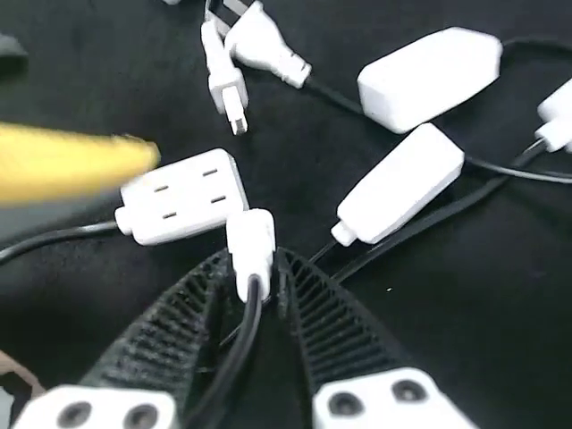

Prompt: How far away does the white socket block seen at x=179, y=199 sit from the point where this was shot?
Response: 16.8 cm

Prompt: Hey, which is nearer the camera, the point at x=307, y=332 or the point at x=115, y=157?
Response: The point at x=307, y=332

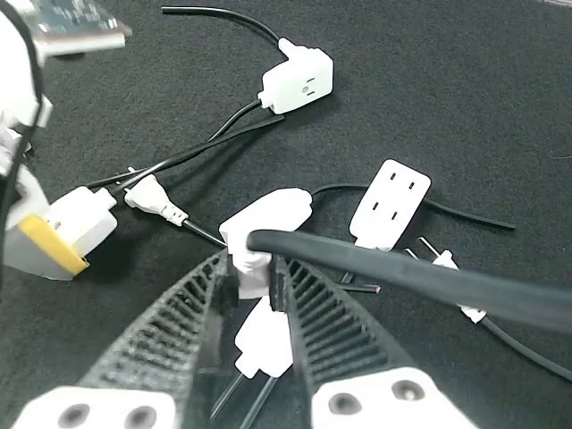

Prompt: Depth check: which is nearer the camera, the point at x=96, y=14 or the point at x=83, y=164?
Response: The point at x=96, y=14

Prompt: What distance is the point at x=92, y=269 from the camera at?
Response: 24.6 cm

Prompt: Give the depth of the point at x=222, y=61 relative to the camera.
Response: 32.6 cm

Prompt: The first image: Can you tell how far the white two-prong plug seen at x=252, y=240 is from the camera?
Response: 12.8 cm

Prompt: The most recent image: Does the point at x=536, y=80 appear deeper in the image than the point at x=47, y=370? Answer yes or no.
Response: Yes

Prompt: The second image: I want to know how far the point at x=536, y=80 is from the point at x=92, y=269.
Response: 33.2 cm

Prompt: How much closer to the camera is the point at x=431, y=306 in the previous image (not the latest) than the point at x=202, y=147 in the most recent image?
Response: 10.7 cm

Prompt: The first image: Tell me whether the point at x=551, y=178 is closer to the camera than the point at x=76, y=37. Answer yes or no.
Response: Yes

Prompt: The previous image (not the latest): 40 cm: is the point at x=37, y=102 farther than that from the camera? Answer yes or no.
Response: No

